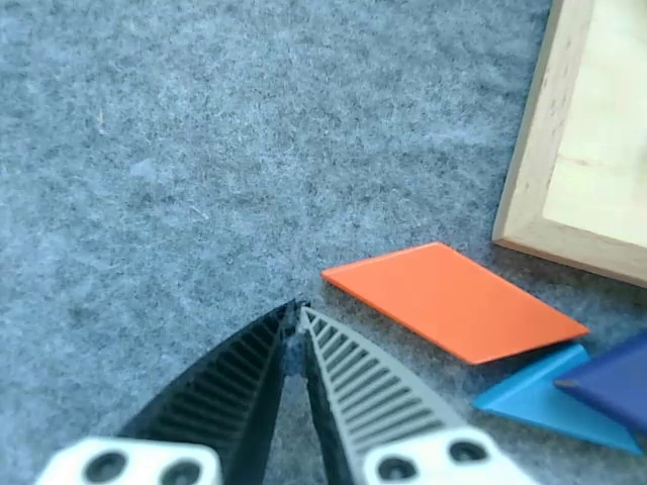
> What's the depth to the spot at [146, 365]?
12.9 centimetres.
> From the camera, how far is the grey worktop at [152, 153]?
Roughly 13.4 centimetres from the viewpoint.
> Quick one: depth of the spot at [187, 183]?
13.4 centimetres, roughly.
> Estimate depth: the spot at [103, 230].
It's roughly 13.2 centimetres from the lens.
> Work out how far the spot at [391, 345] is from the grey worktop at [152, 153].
8.9 centimetres
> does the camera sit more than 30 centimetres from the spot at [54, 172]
no
